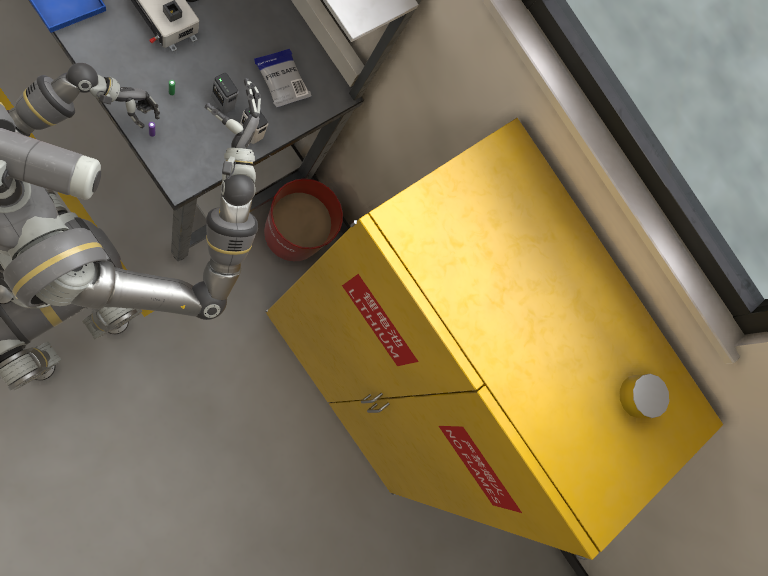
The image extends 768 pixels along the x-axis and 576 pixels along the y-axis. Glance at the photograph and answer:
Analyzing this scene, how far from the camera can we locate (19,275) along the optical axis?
133.5 cm

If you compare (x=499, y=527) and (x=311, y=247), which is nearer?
(x=499, y=527)

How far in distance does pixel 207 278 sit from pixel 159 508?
4.433 ft

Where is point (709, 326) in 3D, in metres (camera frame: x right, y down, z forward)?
(0.719, 0.085, 1.484)

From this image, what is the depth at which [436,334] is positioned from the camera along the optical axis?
4.765ft

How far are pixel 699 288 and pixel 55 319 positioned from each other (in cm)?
180.9

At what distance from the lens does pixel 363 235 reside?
1468mm

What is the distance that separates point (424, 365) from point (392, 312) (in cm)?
15.3

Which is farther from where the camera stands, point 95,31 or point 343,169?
point 343,169

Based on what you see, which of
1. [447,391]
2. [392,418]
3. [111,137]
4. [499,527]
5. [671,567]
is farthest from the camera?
[111,137]

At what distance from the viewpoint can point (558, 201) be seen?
1.602 m

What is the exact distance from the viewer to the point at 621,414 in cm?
155.0

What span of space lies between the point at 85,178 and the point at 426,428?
109.5 cm

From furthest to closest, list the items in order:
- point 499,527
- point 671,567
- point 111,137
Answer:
1. point 111,137
2. point 671,567
3. point 499,527

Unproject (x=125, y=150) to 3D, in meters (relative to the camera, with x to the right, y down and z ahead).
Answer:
(-1.053, -0.560, 2.735)

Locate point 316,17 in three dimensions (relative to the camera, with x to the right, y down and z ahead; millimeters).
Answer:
(-203, -815, 2024)

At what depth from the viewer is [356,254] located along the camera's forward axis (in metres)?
1.565

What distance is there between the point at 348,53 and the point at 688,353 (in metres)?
1.275

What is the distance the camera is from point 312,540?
268.9cm

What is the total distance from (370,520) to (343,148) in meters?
1.509

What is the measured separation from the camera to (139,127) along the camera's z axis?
75.70 inches

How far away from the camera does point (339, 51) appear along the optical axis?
79.83 inches

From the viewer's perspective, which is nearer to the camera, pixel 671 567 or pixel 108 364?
pixel 671 567
